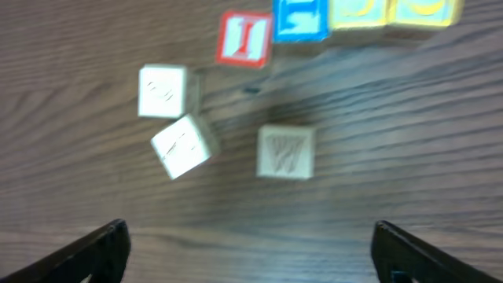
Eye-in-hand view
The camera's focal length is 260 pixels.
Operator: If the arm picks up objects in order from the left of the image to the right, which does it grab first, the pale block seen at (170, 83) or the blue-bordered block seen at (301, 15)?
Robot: The pale block.
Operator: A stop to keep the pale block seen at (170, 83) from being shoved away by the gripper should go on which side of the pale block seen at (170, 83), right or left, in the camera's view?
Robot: Left.
